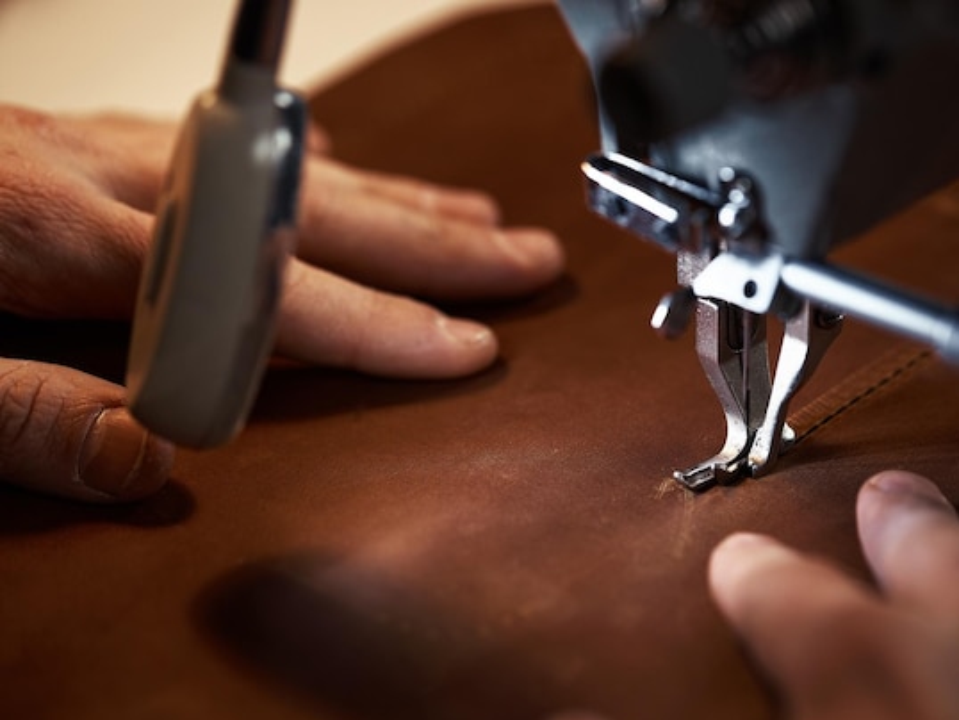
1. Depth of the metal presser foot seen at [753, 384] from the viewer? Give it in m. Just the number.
0.395
